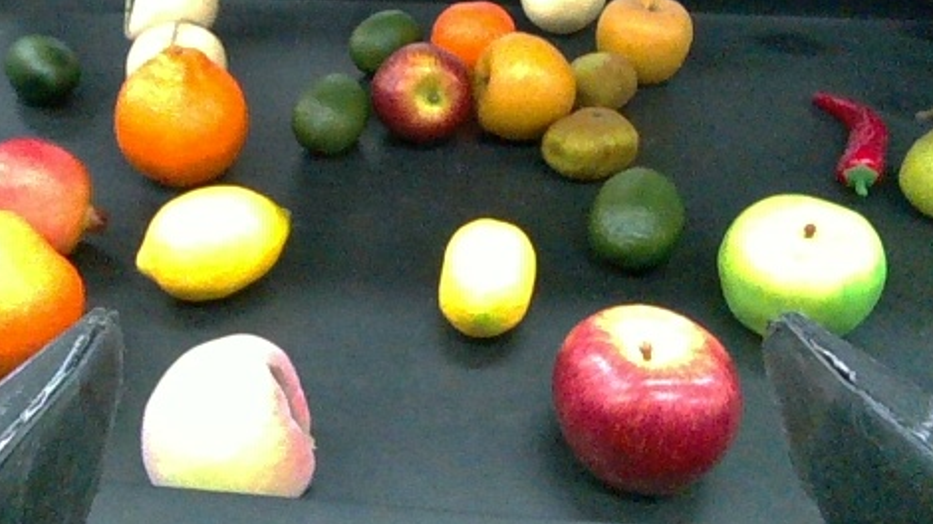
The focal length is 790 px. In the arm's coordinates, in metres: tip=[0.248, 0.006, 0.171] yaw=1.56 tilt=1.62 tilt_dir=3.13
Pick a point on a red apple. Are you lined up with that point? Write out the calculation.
Red apple: pixel (646, 395)
Spot straight below the gripper: below the picture
Offset right in the picture ≈ 0.104 m
Offset up in the picture ≈ 0.177 m
Picture right, in the arm's axes = (cos(yaw), sin(yaw)) = (cos(1.56), sin(1.56)) = (0.011, 1.000)
Picture up, in the arm's axes = (-sin(yaw), cos(yaw)) = (-1.000, 0.011)
Move = offset right · picture right + offset up · picture up = 0.104 · (0.011, 1.000) + 0.177 · (-1.000, 0.011) = (-0.176, 0.106) m
Goal = tip + move = (0.248, 0.006) + (-0.176, 0.106) = (0.072, 0.112) m
Length of the move = √((-0.176)² + 0.106²) = 0.205 m
Lined up (within 0.02 m)? 0.205 ≥ 0.02, so no
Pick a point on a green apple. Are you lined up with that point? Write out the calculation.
Green apple: pixel (800, 262)
Spot straight below the gripper: below the picture
Offset right in the picture ≈ 0.220 m
Offset up in the picture ≈ 0.280 m
Picture right, in the arm's axes = (cos(yaw), sin(yaw)) = (cos(1.56), sin(1.56)) = (0.011, 1.000)
Picture up, in the arm's axes = (-sin(yaw), cos(yaw)) = (-1.000, 0.011)
Move = offset right · picture right + offset up · picture up = 0.220 · (0.011, 1.000) + 0.280 · (-1.000, 0.011) = (-0.278, 0.223) m
Goal = tip + move = (0.248, 0.006) + (-0.278, 0.223) = (-0.030, 0.229) m
Length of the move = √((-0.278)² + 0.223²) = 0.356 m
Lined up (within 0.02 m)? 0.356 ≥ 0.02, so no
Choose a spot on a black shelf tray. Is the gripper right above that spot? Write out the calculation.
Black shelf tray: pixel (394, 433)
Spot straight below the gripper: below the picture
Offset right in the picture ≈ -0.004 m
Offset up in the picture ≈ 0.221 m
Picture right, in the arm's axes = (cos(yaw), sin(yaw)) = (cos(1.56), sin(1.56)) = (0.011, 1.000)
Picture up, in the arm's axes = (-sin(yaw), cos(yaw)) = (-1.000, 0.011)
Move = offset right · picture right + offset up · picture up = -0.004 · (0.011, 1.000) + 0.221 · (-1.000, 0.011) = (-0.221, -0.002) m
Goal = tip + move = (0.248, 0.006) + (-0.221, -0.002) = (0.027, 0.004) m
Length of the move = √((-0.221)² + (-0.002)²) = 0.221 m
Lined up (within 0.02 m)? 0.221 ≥ 0.02, so no
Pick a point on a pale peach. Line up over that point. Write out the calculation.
Pale peach: pixel (229, 419)
Spot straight below the gripper: below the picture
Offset right in the picture ≈ -0.074 m
Offset up in the picture ≈ 0.169 m
Picture right, in the arm's axes = (cos(yaw), sin(yaw)) = (cos(1.56), sin(1.56)) = (0.011, 1.000)
Picture up, in the arm's axes = (-sin(yaw), cos(yaw)) = (-1.000, 0.011)
Move = offset right · picture right + offset up · picture up = -0.074 · (0.011, 1.000) + 0.169 · (-1.000, 0.011) = (-0.170, -0.072) m
Goal = tip + move = (0.248, 0.006) + (-0.170, -0.072) = (0.078, -0.066) m
Length of the move = √((-0.170)² + (-0.072)²) = 0.185 m
Lined up before the move (within 0.02 m)? 0.185 ≥ 0.02, so no
